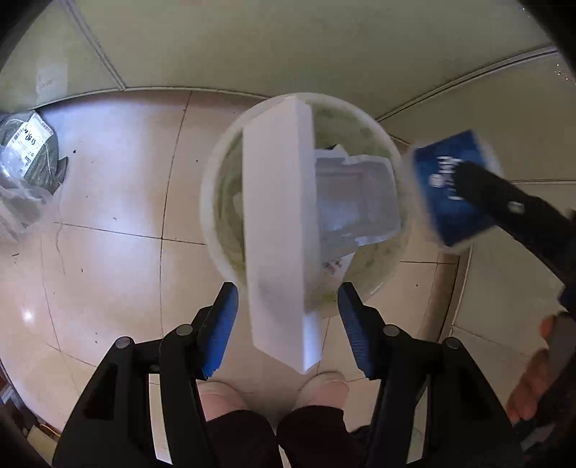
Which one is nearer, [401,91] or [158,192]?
[401,91]

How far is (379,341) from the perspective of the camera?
66 millimetres

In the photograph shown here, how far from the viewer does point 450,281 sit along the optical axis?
404 mm

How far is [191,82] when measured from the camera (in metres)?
0.209

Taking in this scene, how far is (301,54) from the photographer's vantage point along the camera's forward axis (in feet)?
0.517

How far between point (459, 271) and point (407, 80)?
1.489ft

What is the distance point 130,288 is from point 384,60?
1.310ft

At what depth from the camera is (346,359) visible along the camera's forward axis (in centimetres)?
36.7

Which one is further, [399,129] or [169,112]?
[399,129]

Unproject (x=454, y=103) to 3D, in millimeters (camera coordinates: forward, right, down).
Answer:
(163, 185, -145)

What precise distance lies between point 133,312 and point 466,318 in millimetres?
663

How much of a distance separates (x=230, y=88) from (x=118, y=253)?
26.1cm

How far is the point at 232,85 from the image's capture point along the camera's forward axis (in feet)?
0.734

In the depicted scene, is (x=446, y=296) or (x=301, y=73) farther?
(x=446, y=296)

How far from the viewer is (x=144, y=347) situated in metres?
0.061

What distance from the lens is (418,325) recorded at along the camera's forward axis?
15.55 inches

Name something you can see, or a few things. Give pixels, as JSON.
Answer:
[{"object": "round white trash bin", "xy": [216, 187]}, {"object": "long white box", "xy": [277, 230]}, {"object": "container", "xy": [450, 187]}]

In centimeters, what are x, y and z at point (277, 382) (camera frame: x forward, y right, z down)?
(33.4, -2.0, 26.8)
